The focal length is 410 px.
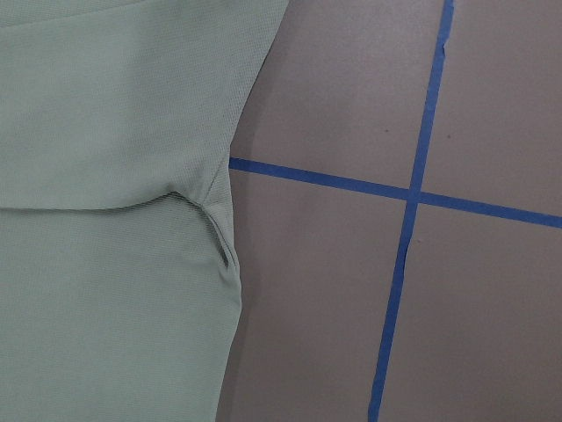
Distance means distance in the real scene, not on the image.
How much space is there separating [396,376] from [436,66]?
27.4 centimetres

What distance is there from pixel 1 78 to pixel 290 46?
25.0cm

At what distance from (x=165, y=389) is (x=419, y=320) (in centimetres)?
22.8

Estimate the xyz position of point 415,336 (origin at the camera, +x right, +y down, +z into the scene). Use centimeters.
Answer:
(11.7, 11.0, 35.4)

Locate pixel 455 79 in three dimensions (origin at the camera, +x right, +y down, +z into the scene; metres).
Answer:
(0.152, -0.114, 0.357)

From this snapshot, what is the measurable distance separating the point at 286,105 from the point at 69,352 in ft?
0.932

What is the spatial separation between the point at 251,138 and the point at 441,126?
0.167 meters

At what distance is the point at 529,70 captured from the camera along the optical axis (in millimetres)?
357

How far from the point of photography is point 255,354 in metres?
0.353

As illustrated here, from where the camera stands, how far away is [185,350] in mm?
349

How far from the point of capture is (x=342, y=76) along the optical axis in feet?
1.167

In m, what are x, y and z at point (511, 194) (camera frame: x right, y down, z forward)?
(0.201, -0.013, 0.356)

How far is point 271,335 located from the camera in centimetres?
35.3

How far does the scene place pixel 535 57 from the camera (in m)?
0.358

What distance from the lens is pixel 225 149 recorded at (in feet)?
1.123

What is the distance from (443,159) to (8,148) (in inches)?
14.81

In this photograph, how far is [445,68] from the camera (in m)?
0.357

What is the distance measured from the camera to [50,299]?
1.143 ft
